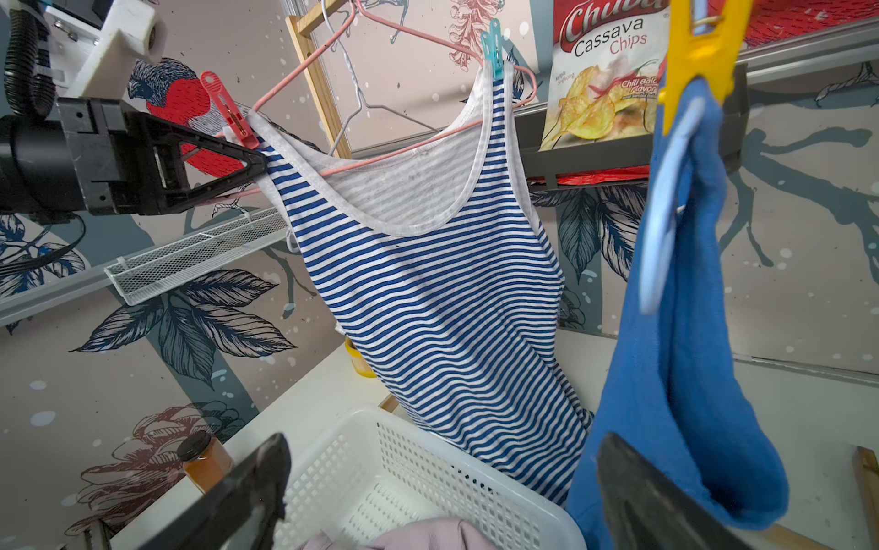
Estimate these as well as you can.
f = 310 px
Operator: Suppose the red clothespin near (252, 138) gets towed away from the teal clothespin near (492, 50). Which side of the red clothespin near (252, 138) is at the back, right or left?
Robot: Right
Operator: Hauling the red clothespin near (252, 138) over to the yellow clothespin near (703, 56), which side of the red clothespin near (252, 138) is the leading side, right or left?
Robot: Right
Operator: If you cut out the teal clothespin near (492, 50) and the yellow clothespin near (703, 56) and pasted them in a row reversing their left-to-right order, which would be leftmost, the teal clothespin near (492, 50) or the yellow clothespin near (703, 56)?
Robot: The yellow clothespin
Operator: Would a stick that only spans the distance from the camera to the red clothespin near (252, 138) be long enough to touch the yellow clothespin near (703, 56) from the camera?
Robot: Yes
